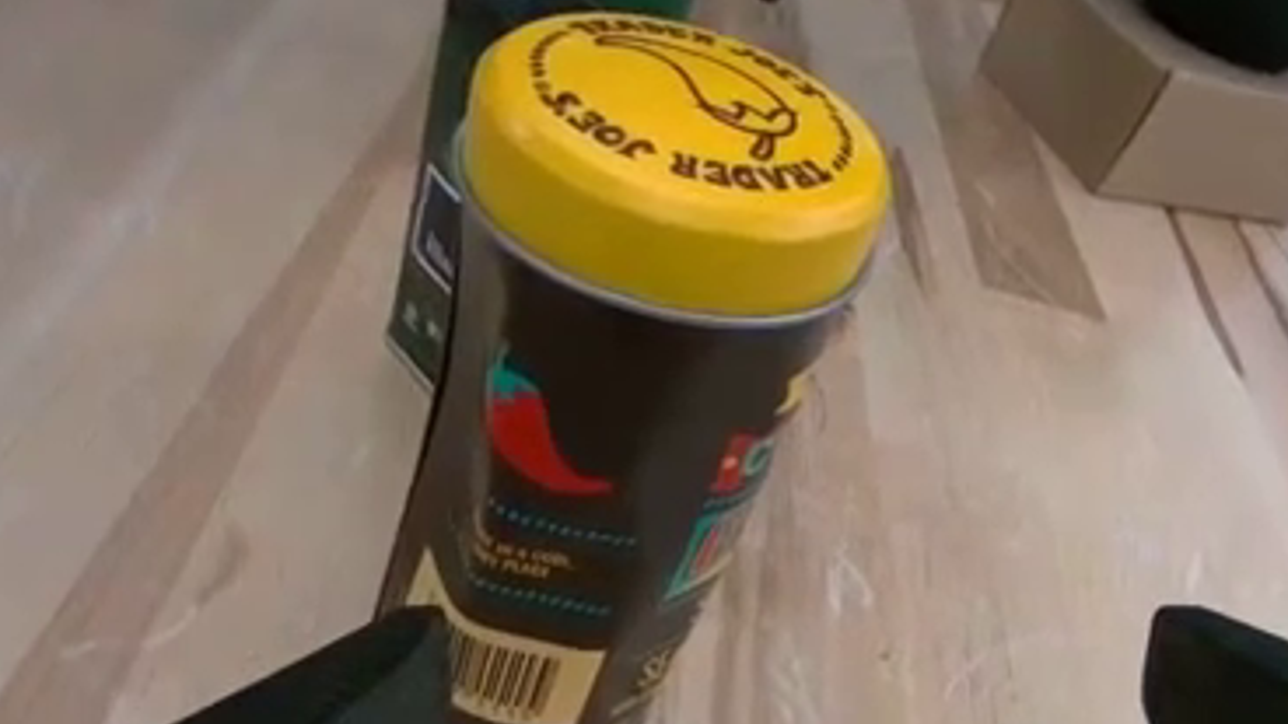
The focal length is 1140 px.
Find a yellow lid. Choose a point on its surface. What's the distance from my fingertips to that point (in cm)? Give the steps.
Where the fingertips would meet: at (777, 653), depth ≈ 11.0 cm
Yellow lid: at (673, 166), depth ≈ 11.7 cm
Forward = object depth − fingertip depth = 11.7 − 11.0 = 0.7 cm
Right of the fingertips ≈ -1.0 cm
Down from the fingertips ≈ -4.9 cm
Total distance = √(forward² + right² + down²) = √(0.7² + (-1.0)² + (-4.9)²) = 5.0 cm
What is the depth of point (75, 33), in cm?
30.9
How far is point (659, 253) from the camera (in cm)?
11.6
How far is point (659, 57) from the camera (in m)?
0.132
